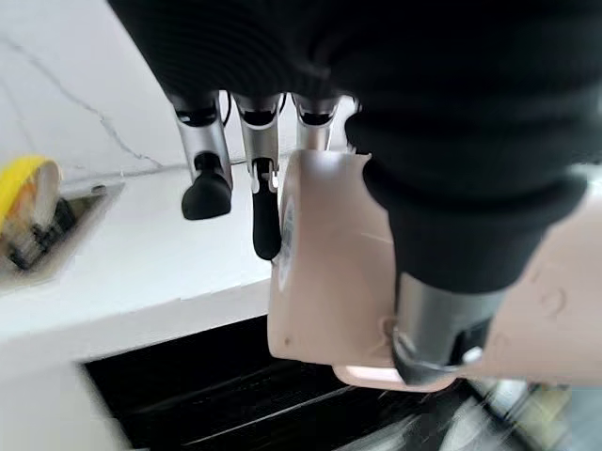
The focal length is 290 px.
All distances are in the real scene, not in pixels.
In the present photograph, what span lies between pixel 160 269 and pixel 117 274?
0.155ft

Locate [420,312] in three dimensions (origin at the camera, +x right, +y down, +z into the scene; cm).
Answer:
(2.7, 1.7, 6.9)

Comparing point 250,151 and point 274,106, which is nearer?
point 274,106

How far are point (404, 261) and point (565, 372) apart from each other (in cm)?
8.1

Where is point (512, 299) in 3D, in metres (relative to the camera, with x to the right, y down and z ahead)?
(0.065, 0.018, 0.092)

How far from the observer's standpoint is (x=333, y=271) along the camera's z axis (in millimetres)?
92

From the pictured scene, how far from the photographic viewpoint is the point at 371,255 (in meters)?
0.092

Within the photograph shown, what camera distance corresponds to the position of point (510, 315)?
0.092m

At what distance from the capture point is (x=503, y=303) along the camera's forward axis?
0.303ft

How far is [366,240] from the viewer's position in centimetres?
9.3

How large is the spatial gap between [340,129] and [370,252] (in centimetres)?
74.6

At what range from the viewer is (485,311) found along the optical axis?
0.065 m

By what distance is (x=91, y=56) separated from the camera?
55.4 centimetres

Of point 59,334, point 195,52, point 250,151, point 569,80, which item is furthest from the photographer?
point 59,334

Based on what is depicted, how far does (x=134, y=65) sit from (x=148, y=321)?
0.576 meters

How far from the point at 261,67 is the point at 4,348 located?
1.021 feet

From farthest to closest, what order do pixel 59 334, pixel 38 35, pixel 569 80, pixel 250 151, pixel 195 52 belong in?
pixel 38 35 > pixel 59 334 > pixel 250 151 > pixel 195 52 > pixel 569 80

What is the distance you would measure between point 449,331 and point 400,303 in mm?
12

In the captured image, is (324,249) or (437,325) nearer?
(437,325)

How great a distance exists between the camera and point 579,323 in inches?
3.58

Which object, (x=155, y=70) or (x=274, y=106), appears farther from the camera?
(x=274, y=106)

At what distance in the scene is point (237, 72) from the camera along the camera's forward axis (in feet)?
0.230

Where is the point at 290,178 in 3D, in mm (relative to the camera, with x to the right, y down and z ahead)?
(-6, -23, 105)
